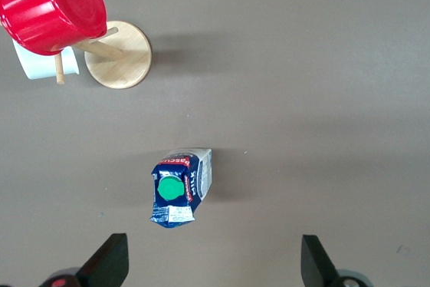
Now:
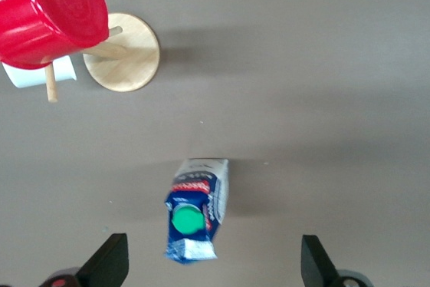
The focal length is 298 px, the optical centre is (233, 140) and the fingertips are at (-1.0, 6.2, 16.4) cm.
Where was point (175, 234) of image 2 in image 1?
[160, 201]
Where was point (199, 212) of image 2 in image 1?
[180, 181]
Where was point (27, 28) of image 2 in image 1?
[46, 21]
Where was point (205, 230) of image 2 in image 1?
[186, 197]
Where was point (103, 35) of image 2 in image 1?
[102, 29]
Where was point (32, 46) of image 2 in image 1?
[48, 34]
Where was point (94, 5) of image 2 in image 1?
[96, 5]
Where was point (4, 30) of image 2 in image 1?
[28, 22]
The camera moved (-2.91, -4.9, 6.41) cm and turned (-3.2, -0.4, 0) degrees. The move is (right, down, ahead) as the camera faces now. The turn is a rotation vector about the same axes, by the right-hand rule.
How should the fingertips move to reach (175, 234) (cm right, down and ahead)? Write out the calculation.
In image 1: (160, 201)
Lens distortion: small
With the camera's turn undone = (160, 201) rotated by (3.2, 0.4, 0) degrees = (163, 184)
Parallax in y = 184 - 234 = -50 px
Pixels from centre = 184 - 140 = 44 px
Depth = (focal length × move down - pixels from centre × move ahead) / parallax = (298 × (-4.9) - 44 × 6.41) / (-50) = (-1460.2 - 282.04) / (-50) = -1742.24 / (-50) = 34.8 cm
Right of the camera = (x - centre x) × depth / focal length = (175 - 233) × 34.8 / 298 = -6.8 cm
Down from the camera = (y - centre y) × depth / focal length = (234 - 140) × 34.8 / 298 = 11.0 cm
From the fingertips = (right, down, depth) - fingertips = (-6.8, 11.0, 34.8) - (-1.0, 6.2, 16.4) = (-5.8, 4.8, 18.4) cm
Between the fingers? no
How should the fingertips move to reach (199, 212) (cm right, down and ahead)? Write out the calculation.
In image 1: (180, 181)
Lens distortion: small
With the camera's turn undone = (180, 181) rotated by (3.2, 0.4, 0) degrees = (182, 164)
Parallax in y = 164 - 212 = -48 px
Pixels from centre = 164 - 140 = 24 px
Depth = (focal length × move down - pixels from centre × move ahead) / parallax = (298 × (-4.9) - 24 × 6.41) / (-48) = (-1460.2 - 153.84) / (-48) = -1614.04 / (-48) = 33.6 cm
Right of the camera = (x - centre x) × depth / focal length = (199 - 233) × 33.6 / 298 = -3.8 cm
Down from the camera = (y - centre y) × depth / focal length = (212 - 140) × 33.6 / 298 = 8.1 cm
From the fingertips = (right, down, depth) - fingertips = (-3.8, 8.1, 33.6) - (-1.0, 6.2, 16.4) = (-2.8, 1.9, 17.2) cm
Between the fingers? no
